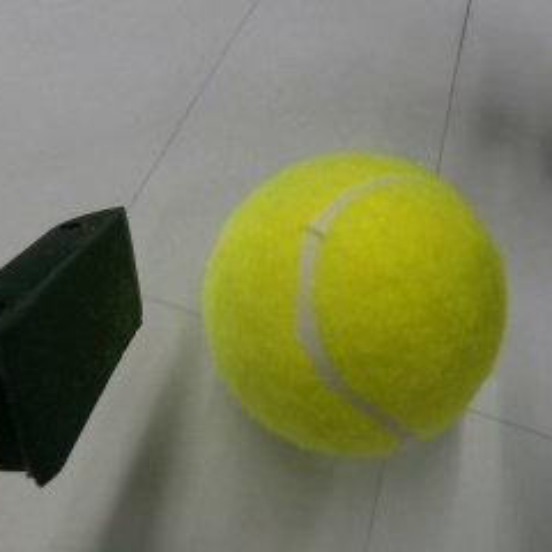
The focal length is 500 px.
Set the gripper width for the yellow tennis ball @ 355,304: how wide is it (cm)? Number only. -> 6.0
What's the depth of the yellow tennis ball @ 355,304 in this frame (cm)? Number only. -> 8.3
